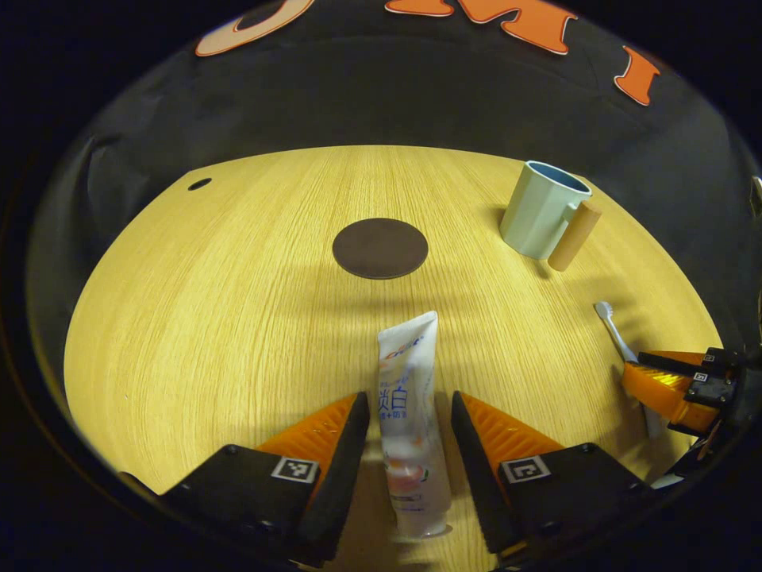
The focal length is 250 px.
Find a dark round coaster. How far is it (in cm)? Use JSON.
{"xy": [379, 248], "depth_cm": 22.0}
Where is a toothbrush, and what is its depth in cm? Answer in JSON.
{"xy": [606, 314], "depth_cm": 19.2}
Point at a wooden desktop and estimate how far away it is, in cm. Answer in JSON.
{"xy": [217, 302], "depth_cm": 16.5}
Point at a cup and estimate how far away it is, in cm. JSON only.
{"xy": [538, 210], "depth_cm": 19.7}
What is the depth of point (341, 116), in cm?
37.8
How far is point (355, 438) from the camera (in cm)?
10.2
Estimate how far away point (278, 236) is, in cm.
22.8
